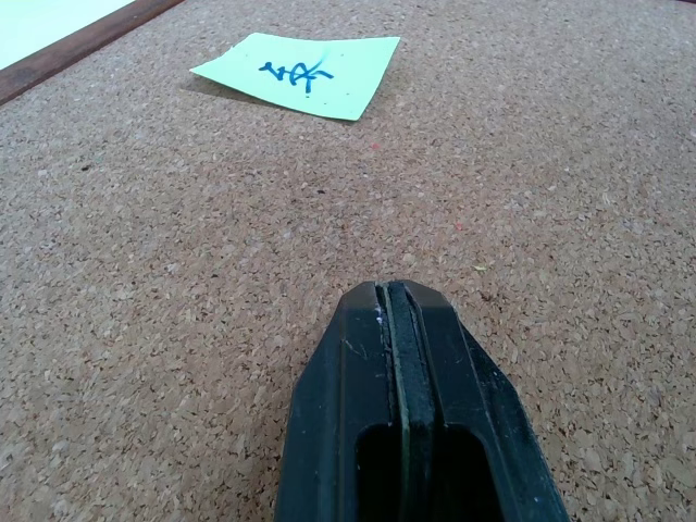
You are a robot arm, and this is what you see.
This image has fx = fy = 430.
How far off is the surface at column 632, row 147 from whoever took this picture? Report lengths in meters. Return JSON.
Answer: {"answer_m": 0.152}
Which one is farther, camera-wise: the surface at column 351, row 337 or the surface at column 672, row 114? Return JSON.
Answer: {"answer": "surface at column 672, row 114"}
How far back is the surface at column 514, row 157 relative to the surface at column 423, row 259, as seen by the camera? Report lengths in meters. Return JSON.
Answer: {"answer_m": 0.029}
